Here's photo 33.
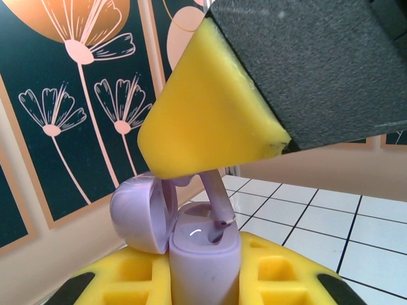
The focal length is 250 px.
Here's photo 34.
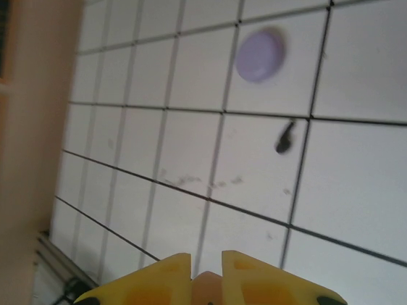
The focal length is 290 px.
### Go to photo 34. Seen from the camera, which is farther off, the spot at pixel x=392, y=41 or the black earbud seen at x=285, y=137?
black earbud seen at x=285, y=137

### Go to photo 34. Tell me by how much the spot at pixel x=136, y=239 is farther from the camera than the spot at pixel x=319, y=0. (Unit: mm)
144

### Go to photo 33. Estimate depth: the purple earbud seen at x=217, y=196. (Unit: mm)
78

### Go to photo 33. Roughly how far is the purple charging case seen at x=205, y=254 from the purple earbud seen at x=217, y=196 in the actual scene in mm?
20

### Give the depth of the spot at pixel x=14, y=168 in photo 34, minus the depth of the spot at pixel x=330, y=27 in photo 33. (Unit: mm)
538

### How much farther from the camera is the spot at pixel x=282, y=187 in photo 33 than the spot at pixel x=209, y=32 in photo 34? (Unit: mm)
361

